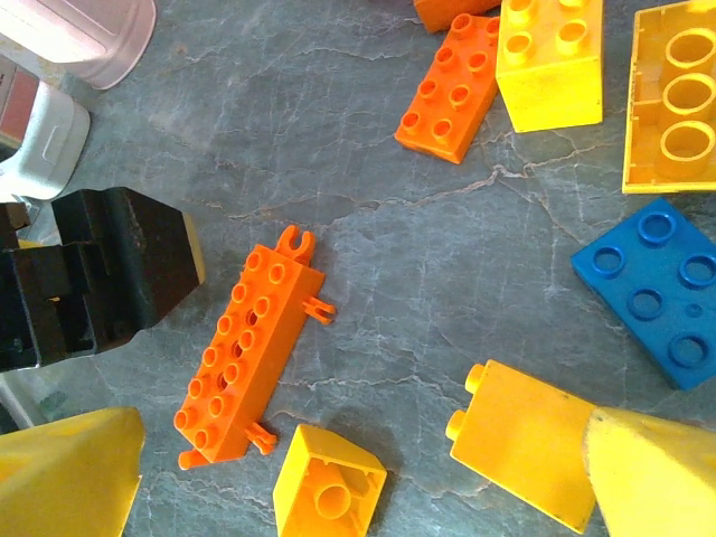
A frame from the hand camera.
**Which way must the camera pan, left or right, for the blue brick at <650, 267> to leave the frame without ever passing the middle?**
left

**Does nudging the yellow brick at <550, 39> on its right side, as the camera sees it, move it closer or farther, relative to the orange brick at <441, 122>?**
closer

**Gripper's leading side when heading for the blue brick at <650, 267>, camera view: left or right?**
right

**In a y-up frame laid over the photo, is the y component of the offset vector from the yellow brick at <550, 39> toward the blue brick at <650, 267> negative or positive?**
negative

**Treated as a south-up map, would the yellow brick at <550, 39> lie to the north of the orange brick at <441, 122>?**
no

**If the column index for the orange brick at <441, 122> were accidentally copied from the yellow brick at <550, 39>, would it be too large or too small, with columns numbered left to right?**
too large

